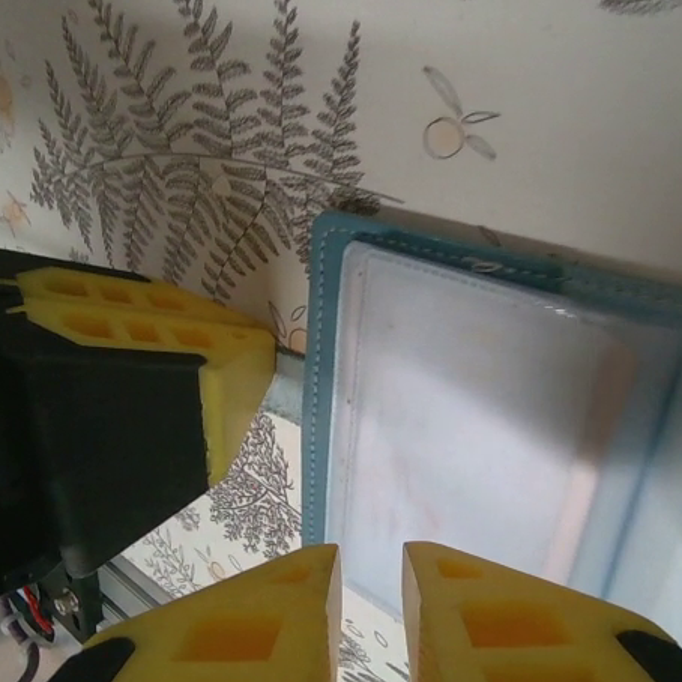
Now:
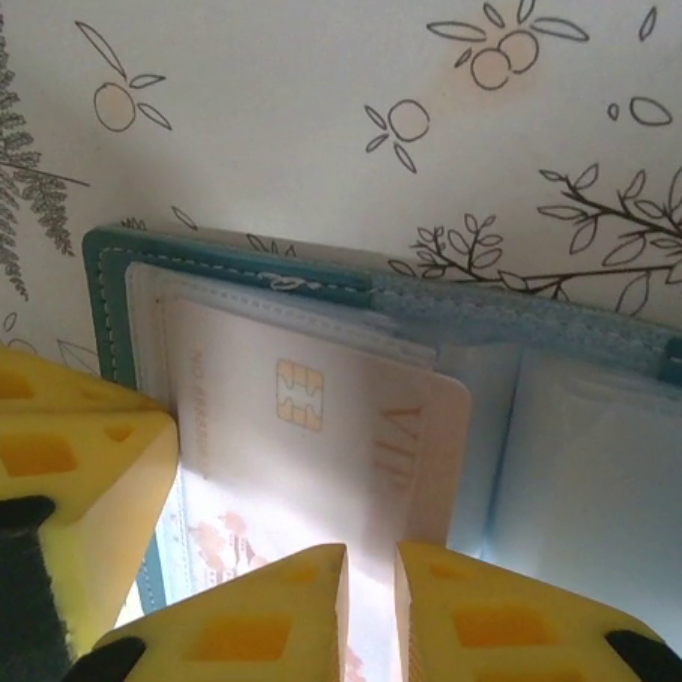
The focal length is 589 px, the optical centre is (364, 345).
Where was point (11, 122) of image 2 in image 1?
[343, 147]
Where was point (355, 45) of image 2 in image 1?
out of view
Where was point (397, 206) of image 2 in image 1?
out of view
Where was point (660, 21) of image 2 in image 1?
out of view
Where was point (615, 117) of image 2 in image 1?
out of view
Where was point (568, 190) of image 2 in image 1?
out of view
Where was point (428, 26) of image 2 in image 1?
out of view
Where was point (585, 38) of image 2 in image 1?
out of view
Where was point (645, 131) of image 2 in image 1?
out of view
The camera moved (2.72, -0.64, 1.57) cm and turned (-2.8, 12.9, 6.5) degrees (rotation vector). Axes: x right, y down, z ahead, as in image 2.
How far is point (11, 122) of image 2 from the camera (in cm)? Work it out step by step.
In image 1: (343, 147)
Lens distortion: small
Without the rotation = (343, 147) rotated by (2.8, -12.9, -6.5) degrees = (180, 118)
Parallax in x = 180 - 11 = 169 px
Pixels from centre = 180 - 364 = -184 px
Depth = (focal length * move right - pixels from centre * move ahead) / parallax = (589 * 2.72 - (-184) * 1.57) / 169 = (1602.08 - (-288.88)) / 169 = 1890.96 / 169 = 11.2 cm
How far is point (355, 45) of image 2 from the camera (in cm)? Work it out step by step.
In image 1: out of view, so can't triangulate
Depth by eye ≈ 8.1 cm
